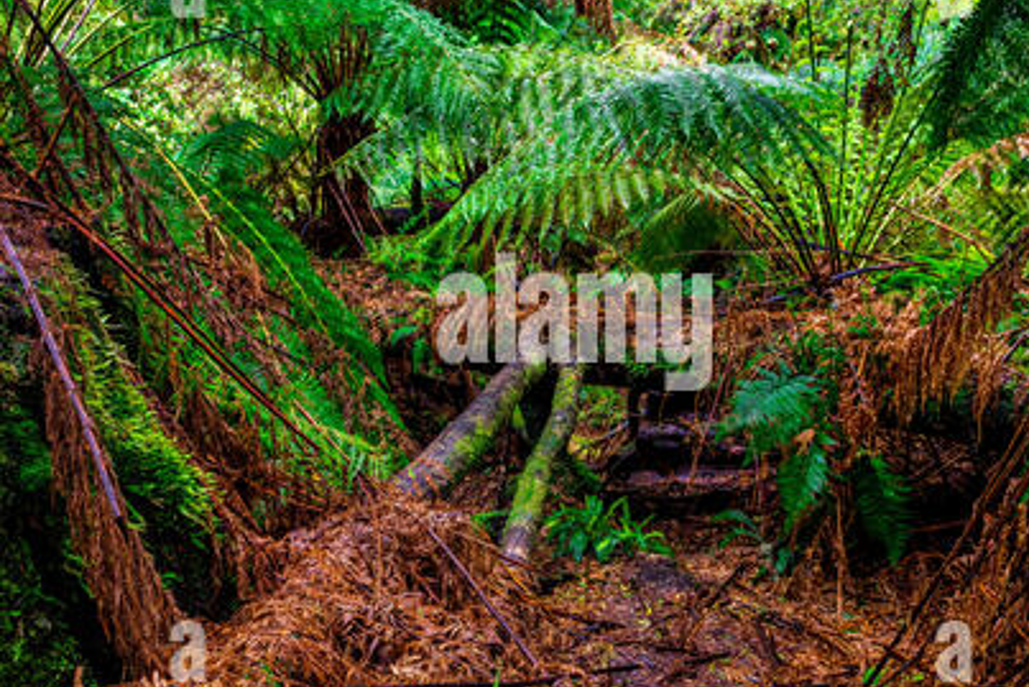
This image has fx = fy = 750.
Of the green foliage @ <601, 532> and the fern @ <882, 506>, the lower depth value goes to the fern.
Looking through the camera, the mossy log @ <542, 466> is about 4.13 m away.
Of the surface at <555, 90> and the surface at <31, 550>, the one nearer the lens is the surface at <31, 550>.
In the real scene, the surface at <31, 550> and the mossy log @ <542, 466> are separated by 2.46 m, point to point.
The camera is separated from the surface at <180, 491> by 2.31 m.
